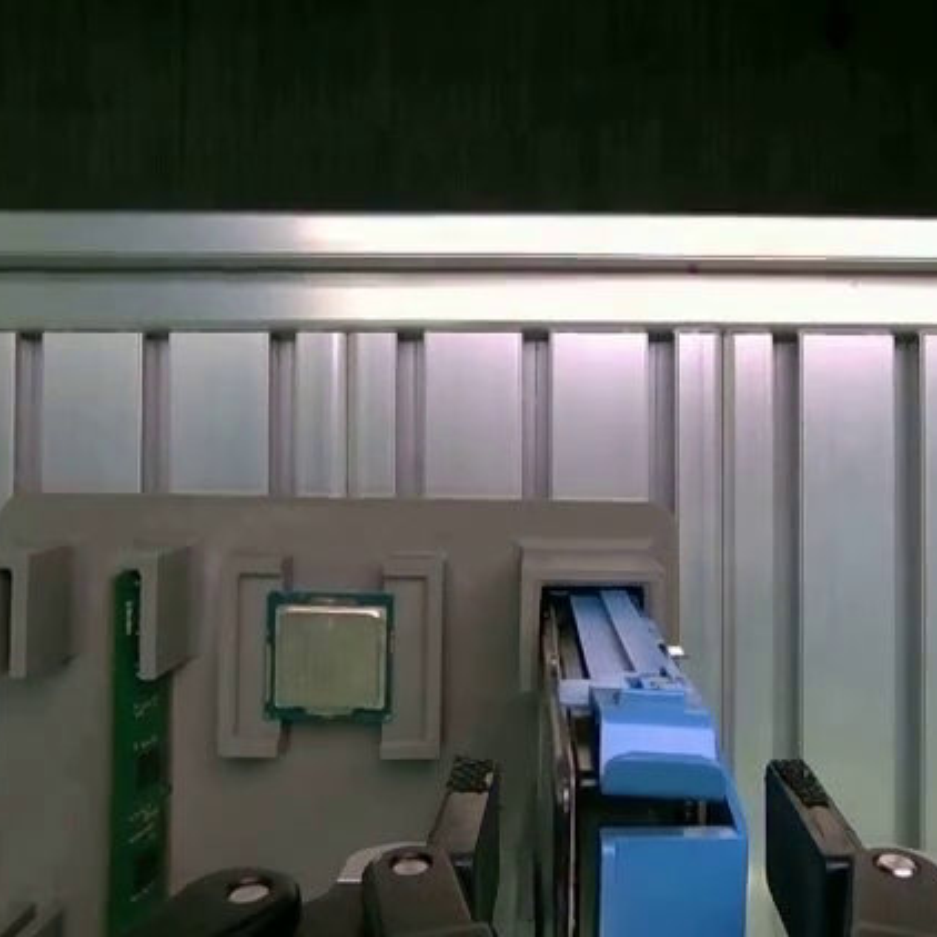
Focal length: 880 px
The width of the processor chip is 3 cm.
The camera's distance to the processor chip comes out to 25 cm.
